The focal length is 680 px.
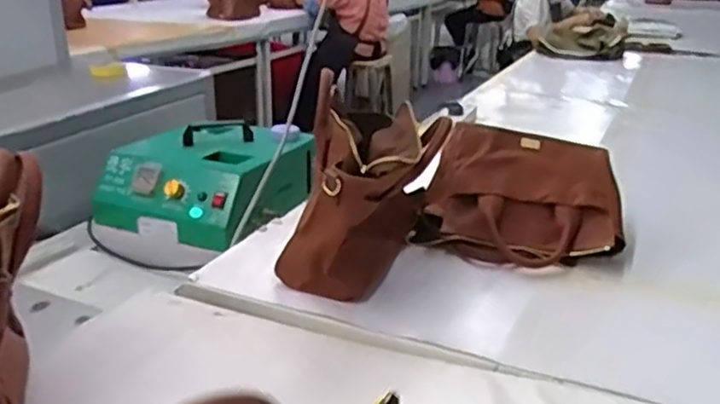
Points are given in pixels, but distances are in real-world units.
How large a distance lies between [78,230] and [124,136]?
24.1 cm

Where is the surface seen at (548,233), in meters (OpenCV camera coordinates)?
(0.262, 0.045, 0.952)

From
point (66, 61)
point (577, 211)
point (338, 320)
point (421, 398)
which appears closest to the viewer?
point (421, 398)

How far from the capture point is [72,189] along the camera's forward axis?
136.1cm

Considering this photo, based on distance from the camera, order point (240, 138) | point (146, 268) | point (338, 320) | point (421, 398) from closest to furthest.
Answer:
point (421, 398) → point (338, 320) → point (146, 268) → point (240, 138)

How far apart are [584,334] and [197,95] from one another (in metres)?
1.23

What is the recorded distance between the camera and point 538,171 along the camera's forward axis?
1.00 meters

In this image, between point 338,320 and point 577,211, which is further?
point 577,211

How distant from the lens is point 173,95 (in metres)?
1.62

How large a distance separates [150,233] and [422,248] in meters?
0.53

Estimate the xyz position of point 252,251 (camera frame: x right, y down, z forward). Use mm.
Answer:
(-154, 71, 977)

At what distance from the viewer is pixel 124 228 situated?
1249 millimetres

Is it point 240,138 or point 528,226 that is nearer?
point 528,226

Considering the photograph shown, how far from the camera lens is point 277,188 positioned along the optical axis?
1.31m

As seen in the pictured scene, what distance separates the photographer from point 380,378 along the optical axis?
25.99 inches

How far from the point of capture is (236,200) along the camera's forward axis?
1160 millimetres

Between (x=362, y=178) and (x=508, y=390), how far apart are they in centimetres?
26.8

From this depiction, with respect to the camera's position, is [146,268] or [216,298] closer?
[216,298]

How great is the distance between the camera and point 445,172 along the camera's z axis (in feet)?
3.36

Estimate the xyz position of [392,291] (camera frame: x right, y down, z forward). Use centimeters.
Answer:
(4.0, 11.1, 84.0)

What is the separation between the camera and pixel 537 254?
3.017 ft

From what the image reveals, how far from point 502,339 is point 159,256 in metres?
0.69

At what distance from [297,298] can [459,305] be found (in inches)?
7.71
